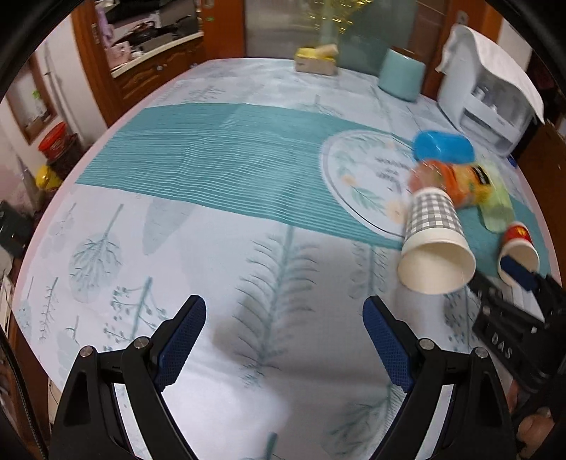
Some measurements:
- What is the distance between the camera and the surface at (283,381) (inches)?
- 5.4 in
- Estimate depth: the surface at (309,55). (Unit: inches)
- 15.5 in
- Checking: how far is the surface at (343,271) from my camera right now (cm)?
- 18.3 cm
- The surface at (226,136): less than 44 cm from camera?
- yep
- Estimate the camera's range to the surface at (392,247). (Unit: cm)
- 19.6 cm
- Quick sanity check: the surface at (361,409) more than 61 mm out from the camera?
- yep
